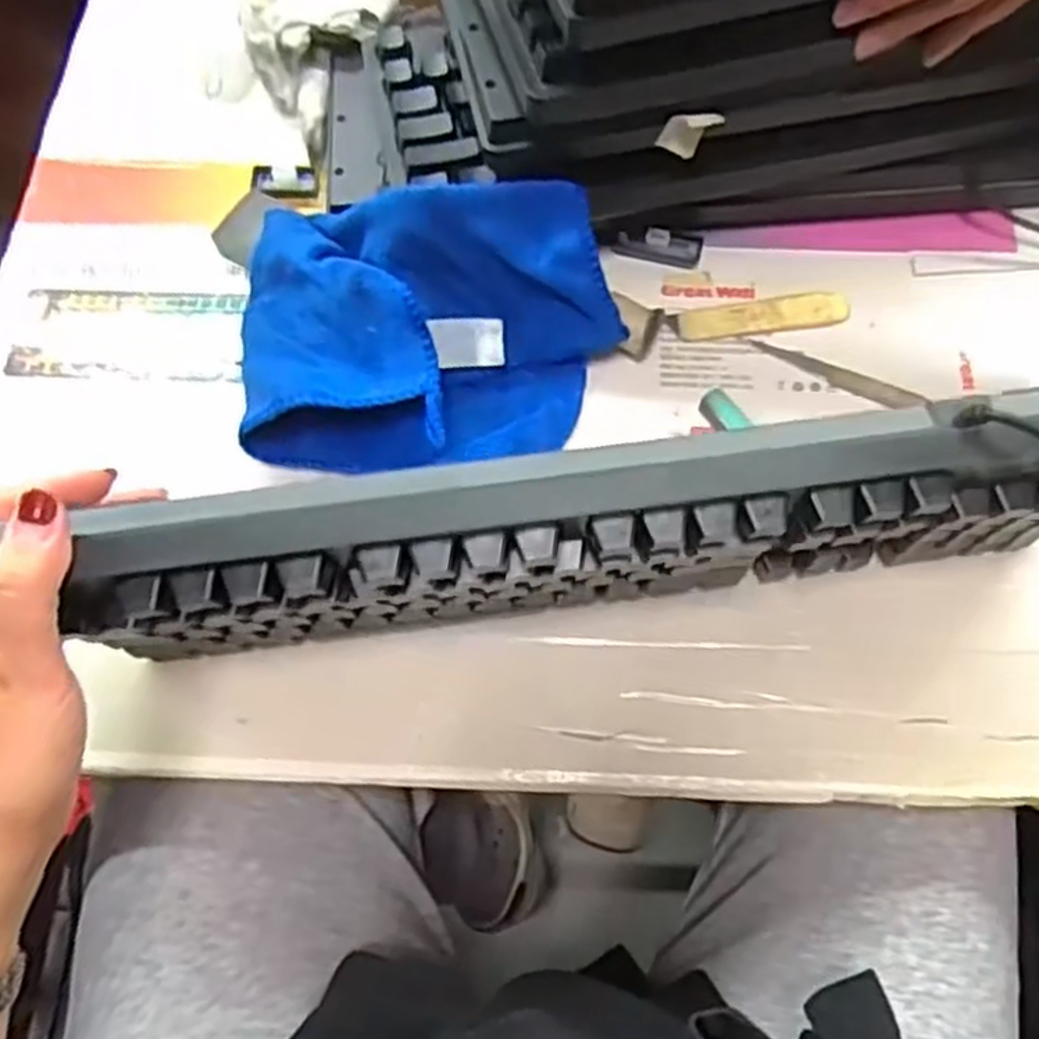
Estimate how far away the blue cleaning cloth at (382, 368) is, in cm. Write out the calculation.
Opposite edges: (240, 332), (626, 332)
Physical span ≈ 19.6 cm
Span in the image = 626 - 240 = 386 px
Focal length ≈ 930 px
Distance from the camera = focal length * physical span / span in the image = 930 * 19.6 / 386 = 47.2 cm
